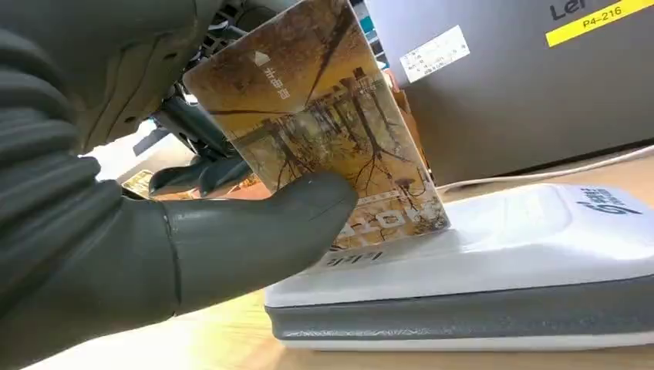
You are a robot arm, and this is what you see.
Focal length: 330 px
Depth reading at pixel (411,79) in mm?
348 mm
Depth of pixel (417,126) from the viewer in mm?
360 mm
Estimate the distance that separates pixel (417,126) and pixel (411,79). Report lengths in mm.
49 mm
